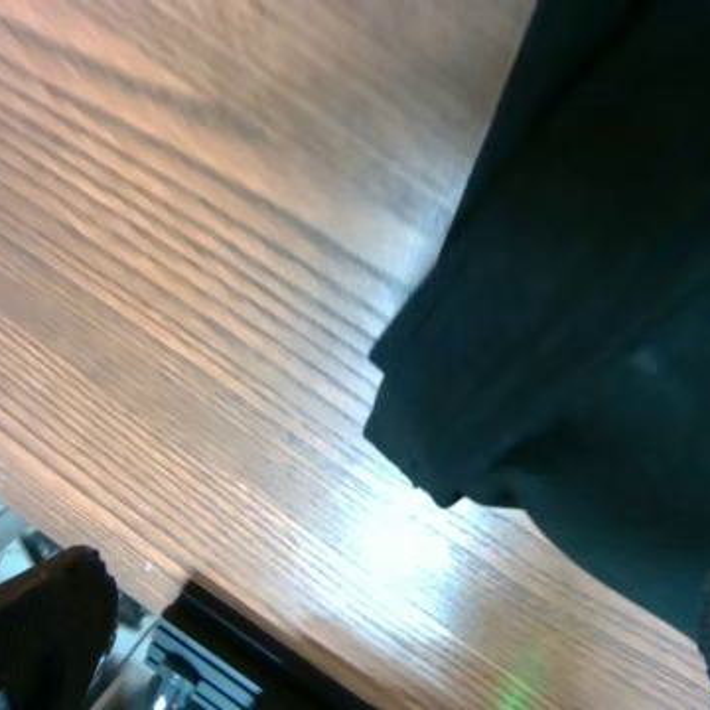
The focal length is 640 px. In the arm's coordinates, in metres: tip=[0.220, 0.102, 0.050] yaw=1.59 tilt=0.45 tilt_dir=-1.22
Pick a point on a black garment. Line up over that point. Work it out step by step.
Black garment: at (705, 354)
Where the gripper would land: (513, 380)
Offset right in the picture ~ 0.035 m
Offset up in the picture ~ 0.015 m
Picture right, in the arm's axes = (cos(yaw), sin(yaw)) = (cos(1.59), sin(1.59)) = (-0.019, 1.000)
Picture up, in the arm's axes = (-sin(yaw), cos(yaw)) = (-1.000, -0.019)
Move = offset right * picture right + offset up * picture up = 0.035 * (-0.019, 1.000) + 0.015 * (-1.000, -0.019) = (-0.016, 0.035) m
Target = tip + move = (0.220, 0.102) + (-0.016, 0.035) = (0.204, 0.137) m
Distance to move = sqrt((-0.016)**2 + 0.035**2) = 0.038 m
Already lined up (within 0.02 m)? 0.038 >= 0.02, so no
